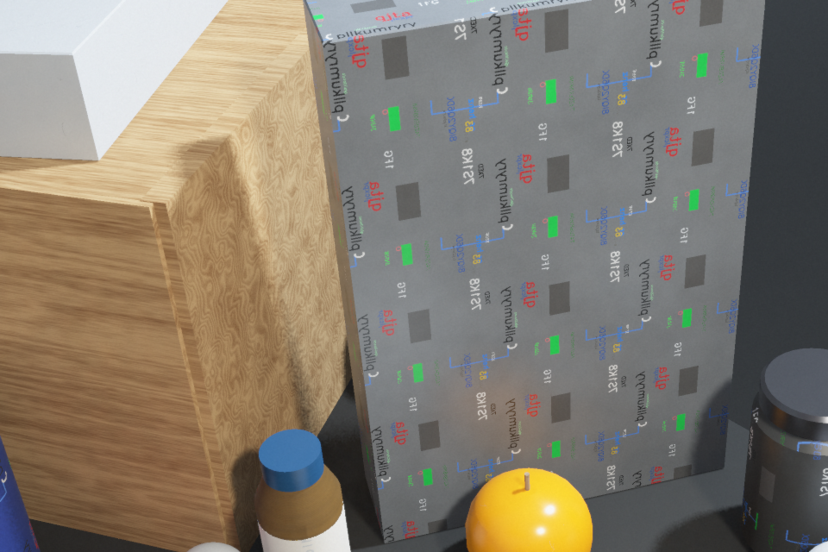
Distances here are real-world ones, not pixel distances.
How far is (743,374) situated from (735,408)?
0.080 meters

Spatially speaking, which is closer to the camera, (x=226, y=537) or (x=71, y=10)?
(x=71, y=10)

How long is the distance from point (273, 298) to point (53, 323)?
4.58 inches

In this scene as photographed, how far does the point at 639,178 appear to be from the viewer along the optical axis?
59.2 cm

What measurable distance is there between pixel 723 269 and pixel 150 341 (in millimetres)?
282

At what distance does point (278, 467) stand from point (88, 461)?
0.427ft

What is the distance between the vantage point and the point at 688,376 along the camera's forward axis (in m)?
0.669

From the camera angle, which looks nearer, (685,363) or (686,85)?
(686,85)

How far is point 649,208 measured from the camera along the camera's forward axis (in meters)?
0.603

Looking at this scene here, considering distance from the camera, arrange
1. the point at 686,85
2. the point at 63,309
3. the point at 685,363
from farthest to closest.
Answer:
the point at 685,363
the point at 63,309
the point at 686,85

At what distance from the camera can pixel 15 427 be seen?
0.678 metres

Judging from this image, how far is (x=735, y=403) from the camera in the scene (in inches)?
74.25

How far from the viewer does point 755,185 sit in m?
2.380

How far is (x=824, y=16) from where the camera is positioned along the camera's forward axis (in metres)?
2.960

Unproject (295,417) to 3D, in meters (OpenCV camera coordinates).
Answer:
(-0.068, 0.080, 0.726)

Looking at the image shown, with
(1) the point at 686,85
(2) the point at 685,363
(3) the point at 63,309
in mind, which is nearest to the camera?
(1) the point at 686,85

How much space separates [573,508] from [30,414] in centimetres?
28.5

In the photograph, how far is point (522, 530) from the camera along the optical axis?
2.021 ft

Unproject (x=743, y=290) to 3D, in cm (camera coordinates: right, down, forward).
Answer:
(54.7, 2.4, 211.3)

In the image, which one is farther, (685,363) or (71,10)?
(685,363)

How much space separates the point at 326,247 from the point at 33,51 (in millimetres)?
224

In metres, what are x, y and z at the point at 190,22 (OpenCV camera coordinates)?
(-0.121, -0.136, 0.687)

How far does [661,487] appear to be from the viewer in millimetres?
706
